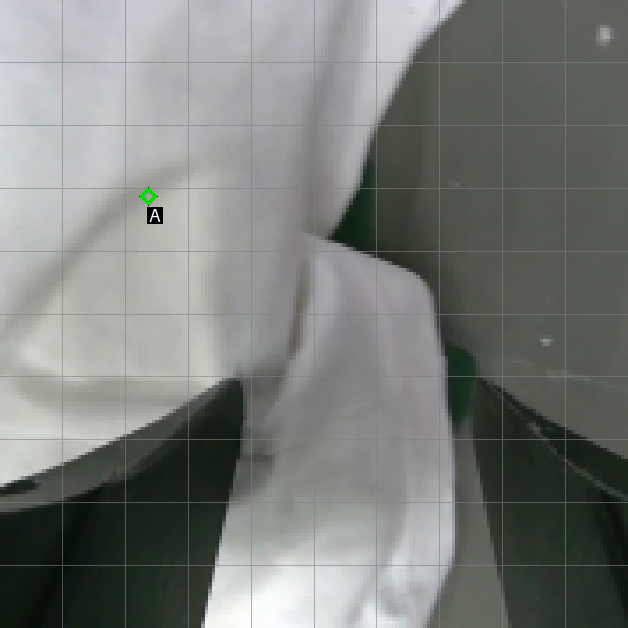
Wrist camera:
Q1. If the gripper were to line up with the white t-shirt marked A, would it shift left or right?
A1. Left.

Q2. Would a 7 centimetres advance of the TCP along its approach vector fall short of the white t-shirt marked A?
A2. No.

